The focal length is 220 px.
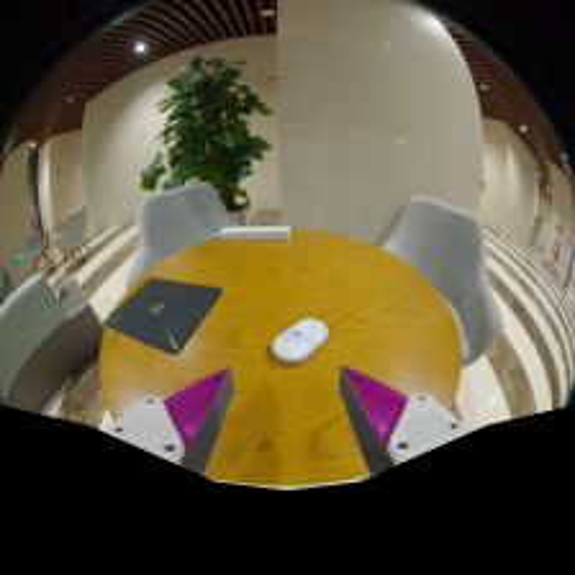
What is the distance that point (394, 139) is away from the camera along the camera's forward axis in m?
0.919

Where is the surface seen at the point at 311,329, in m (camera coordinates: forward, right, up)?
(0.372, 0.040, -0.072)

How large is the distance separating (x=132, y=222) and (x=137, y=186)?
0.797 m

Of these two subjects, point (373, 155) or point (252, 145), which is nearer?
point (373, 155)

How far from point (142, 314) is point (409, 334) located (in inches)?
21.98

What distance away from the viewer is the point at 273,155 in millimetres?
3225

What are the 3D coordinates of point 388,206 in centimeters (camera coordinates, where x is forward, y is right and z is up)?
(115.0, 58.4, 46.3)

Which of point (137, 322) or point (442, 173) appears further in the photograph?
point (442, 173)

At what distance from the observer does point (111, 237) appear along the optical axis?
10.343 feet

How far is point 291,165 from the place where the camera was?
3.351 ft

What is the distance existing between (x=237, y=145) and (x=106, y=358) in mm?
1603

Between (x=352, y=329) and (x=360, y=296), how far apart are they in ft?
0.356

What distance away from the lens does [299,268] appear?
1.901 feet

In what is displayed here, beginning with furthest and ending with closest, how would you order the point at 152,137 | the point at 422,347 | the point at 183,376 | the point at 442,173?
the point at 152,137 → the point at 442,173 → the point at 422,347 → the point at 183,376

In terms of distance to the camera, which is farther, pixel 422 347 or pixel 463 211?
pixel 463 211

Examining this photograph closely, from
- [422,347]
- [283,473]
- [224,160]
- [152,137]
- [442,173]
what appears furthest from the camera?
[152,137]

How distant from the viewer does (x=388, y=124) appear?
0.868 metres

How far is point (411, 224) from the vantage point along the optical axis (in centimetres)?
103.7

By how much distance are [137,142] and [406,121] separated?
14.387 ft

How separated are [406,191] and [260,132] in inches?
115.40

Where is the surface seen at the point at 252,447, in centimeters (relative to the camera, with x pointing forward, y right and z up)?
(22.5, -4.4, -20.1)

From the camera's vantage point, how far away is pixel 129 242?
2.826 m

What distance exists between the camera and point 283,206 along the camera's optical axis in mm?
1146
